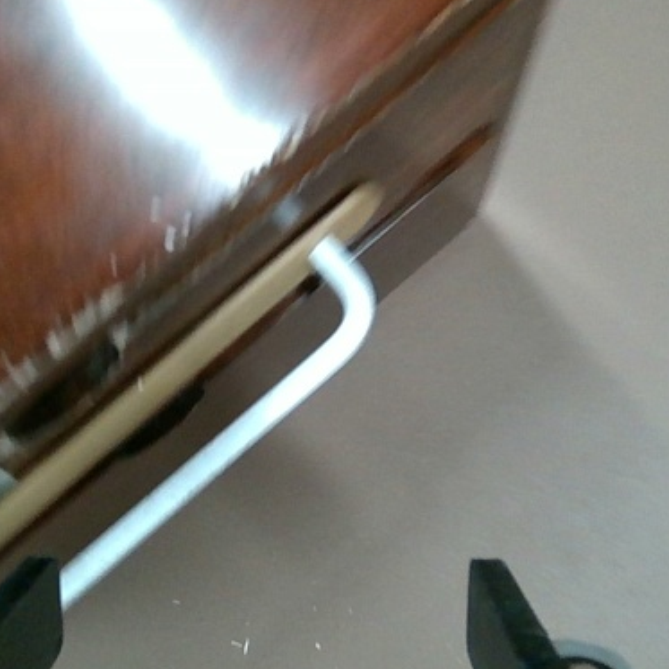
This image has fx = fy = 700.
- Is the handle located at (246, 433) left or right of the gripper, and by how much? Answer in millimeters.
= left: 7
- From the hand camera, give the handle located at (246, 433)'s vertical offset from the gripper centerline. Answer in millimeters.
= up: 29
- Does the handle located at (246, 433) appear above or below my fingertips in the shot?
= above
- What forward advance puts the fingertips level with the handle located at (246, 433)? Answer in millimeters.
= 43
